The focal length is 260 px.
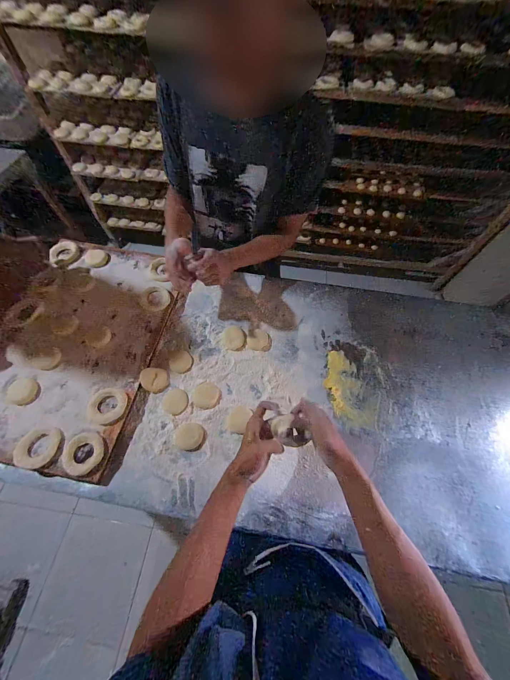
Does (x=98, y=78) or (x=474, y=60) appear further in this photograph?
(x=98, y=78)

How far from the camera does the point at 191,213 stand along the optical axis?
70.4cm

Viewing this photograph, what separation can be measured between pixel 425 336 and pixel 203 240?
26.60 inches

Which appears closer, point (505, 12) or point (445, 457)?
point (445, 457)

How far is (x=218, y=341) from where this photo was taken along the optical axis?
2.199 ft

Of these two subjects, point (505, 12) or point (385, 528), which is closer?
point (385, 528)

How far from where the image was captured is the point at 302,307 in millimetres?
719

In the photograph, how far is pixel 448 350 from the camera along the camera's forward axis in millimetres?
663

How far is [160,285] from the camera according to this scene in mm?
709

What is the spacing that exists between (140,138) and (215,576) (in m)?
1.832

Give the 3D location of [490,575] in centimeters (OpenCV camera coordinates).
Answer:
(41.9, 42.0, 45.7)

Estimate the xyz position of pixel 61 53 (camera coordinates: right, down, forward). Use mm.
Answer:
(-947, -1406, 1257)

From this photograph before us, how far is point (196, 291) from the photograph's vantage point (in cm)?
74.1

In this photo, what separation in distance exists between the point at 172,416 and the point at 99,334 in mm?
286

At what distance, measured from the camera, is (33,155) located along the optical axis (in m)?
1.497

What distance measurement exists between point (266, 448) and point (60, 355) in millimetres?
543

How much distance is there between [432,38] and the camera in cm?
92.1

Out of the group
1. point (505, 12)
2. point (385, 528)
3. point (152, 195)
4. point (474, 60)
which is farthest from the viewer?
point (152, 195)

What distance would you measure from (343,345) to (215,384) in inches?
13.51

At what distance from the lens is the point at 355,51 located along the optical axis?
3.249 feet

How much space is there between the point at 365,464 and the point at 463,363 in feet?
1.221

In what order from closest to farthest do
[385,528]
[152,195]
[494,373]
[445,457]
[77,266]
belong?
[385,528], [445,457], [494,373], [77,266], [152,195]

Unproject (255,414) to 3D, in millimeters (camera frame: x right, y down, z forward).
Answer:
(2, 135, 466)
